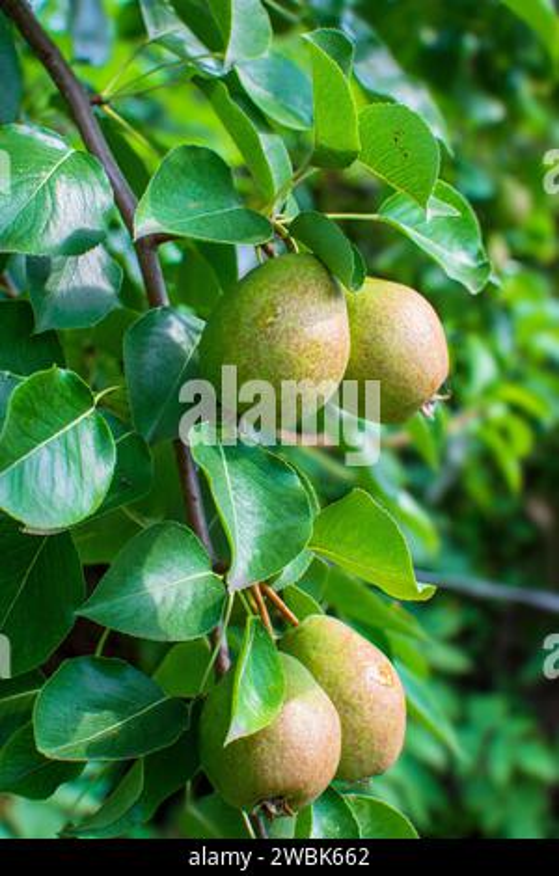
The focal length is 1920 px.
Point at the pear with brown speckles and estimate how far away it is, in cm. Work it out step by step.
Location: (280, 330)
Edges: (202, 368), (345, 302)
Apparent span = √((345 - 202)² + (368 - 302)²) = 157 px
True span ≈ 6.0 cm
Distance from the camera = focal length × true span / apparent span = 1920 × 6.0 / 157 = 73.4 cm
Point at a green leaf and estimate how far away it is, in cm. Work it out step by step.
Location: (254, 506)
Edges: (204, 425), (280, 569)
Apparent span = √((280 - 204)² + (569 - 425)²) = 163 px
True span ≈ 6.1 cm
Distance from the camera = focal length × true span / apparent span = 1920 × 6.1 / 163 = 71.9 cm
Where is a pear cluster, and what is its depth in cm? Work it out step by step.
Location: (327, 336)
Edges: (211, 315), (448, 358)
Apparent span = √((448 - 211)² + (358 - 315)²) = 241 px
True span ≈ 9.2 cm
Distance from the camera = focal length × true span / apparent span = 1920 × 9.2 / 241 = 73.3 cm
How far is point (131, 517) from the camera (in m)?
0.818
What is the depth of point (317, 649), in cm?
76.1
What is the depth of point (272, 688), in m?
0.707
